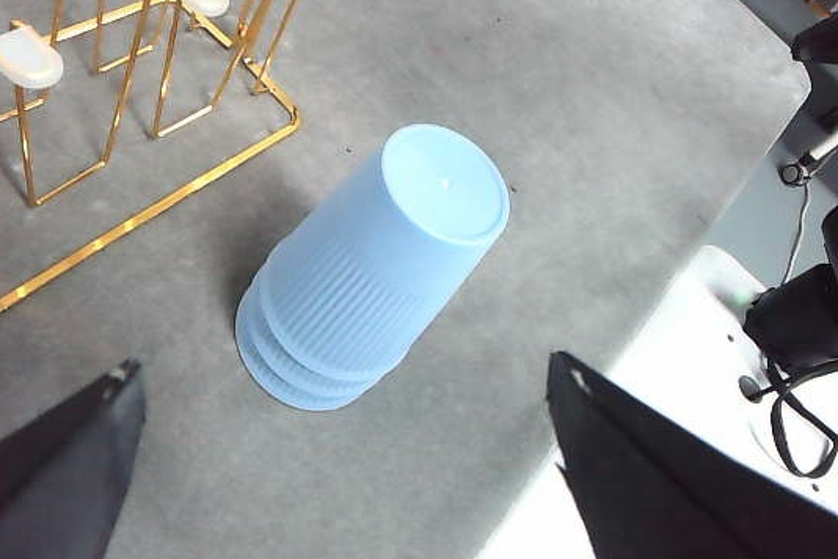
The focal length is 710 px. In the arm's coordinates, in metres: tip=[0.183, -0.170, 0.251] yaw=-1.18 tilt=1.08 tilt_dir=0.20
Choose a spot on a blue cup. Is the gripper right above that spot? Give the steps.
Blue cup: pixel (347, 291)
Going straight down, the gripper lands: below the picture
Offset right in the picture ≈ 0.044 m
Offset up in the picture ≈ 0.103 m
Picture right, in the arm's axes = (cos(yaw), sin(yaw)) = (cos(-1.18), sin(-1.18)) = (0.381, -0.925)
Picture up, in the arm's axes = (-sin(yaw), cos(yaw)) = (0.925, 0.381)
Move = offset right * picture right + offset up * picture up = 0.044 * (0.381, -0.925) + 0.103 * (0.925, 0.381) = (0.112, -0.001) m
Target = tip + move = (0.183, -0.170) + (0.112, -0.001) = (0.295, -0.171) m
Length of the move = sqrt(0.112^2 + (-0.001)^2) = 0.112 m
Lined up (within 0.02 m)? 0.112 >= 0.02, so no
